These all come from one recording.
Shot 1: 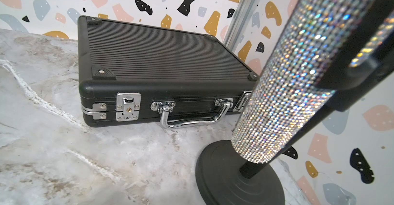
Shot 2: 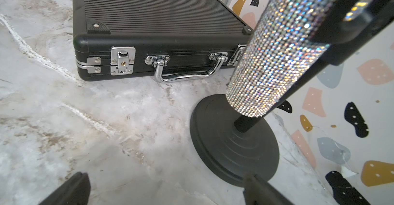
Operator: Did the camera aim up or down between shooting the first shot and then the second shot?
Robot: down
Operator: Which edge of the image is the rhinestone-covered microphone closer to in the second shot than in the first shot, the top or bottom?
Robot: top
